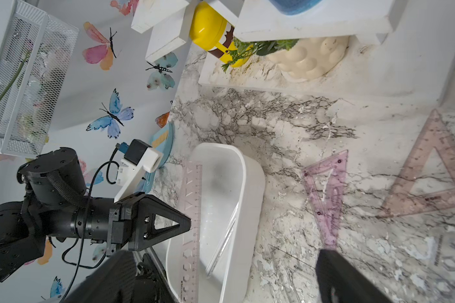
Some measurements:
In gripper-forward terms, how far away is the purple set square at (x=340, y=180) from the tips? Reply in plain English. Ignoring sideways offset, the purple set square at (x=340, y=180) is ahead of the fingertips along the gripper's pointing direction by 16.3 cm.
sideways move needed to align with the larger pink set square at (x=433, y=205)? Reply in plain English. To line the gripper up with the larger pink set square at (x=433, y=205), it needs to move 20.2 cm right.
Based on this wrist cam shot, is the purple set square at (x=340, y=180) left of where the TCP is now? No
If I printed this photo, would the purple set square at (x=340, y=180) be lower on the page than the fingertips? No.
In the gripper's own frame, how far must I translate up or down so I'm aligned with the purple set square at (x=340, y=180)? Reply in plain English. The up/down offset of the purple set square at (x=340, y=180) from the tool axis, in the end effector's frame, is 7.6 cm down.
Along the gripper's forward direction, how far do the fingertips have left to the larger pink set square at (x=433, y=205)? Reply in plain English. Along where the gripper points, the separation between its tips and the larger pink set square at (x=433, y=205) is 9.9 cm.
